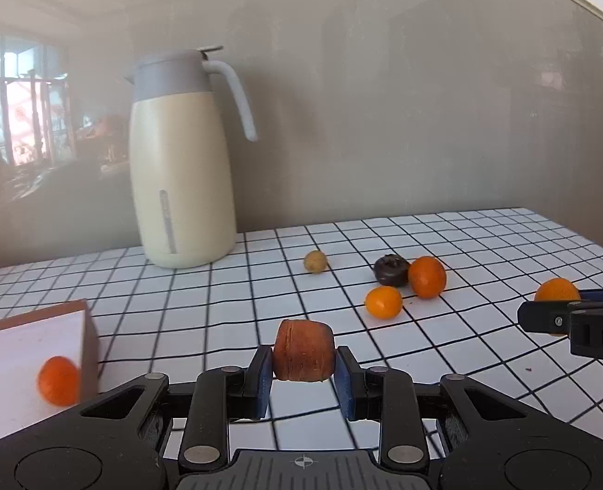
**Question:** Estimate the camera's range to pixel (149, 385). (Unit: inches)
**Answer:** 3 inches.

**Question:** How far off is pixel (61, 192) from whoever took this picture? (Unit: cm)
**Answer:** 49 centimeters.

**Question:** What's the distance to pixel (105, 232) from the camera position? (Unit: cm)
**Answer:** 53 centimeters.

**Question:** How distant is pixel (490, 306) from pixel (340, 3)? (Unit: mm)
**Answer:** 506 millimeters.

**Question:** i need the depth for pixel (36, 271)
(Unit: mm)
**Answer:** 448 millimeters.

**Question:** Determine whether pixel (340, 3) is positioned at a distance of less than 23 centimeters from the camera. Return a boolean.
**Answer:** False

